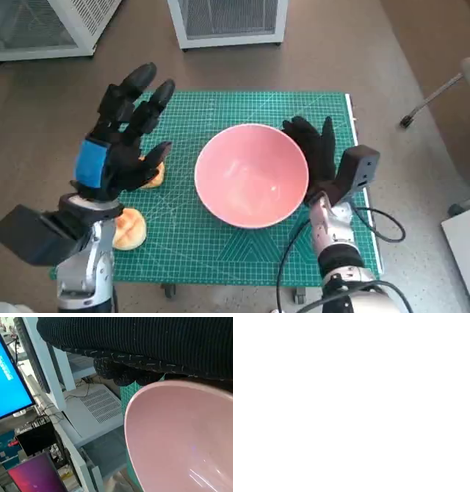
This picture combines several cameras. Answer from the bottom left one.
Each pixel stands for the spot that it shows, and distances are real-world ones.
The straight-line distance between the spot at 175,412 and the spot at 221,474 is 73 mm.
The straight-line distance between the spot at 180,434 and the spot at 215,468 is 44 mm.
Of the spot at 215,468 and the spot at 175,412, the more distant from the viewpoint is the spot at 215,468.
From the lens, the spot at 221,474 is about 153 mm away.
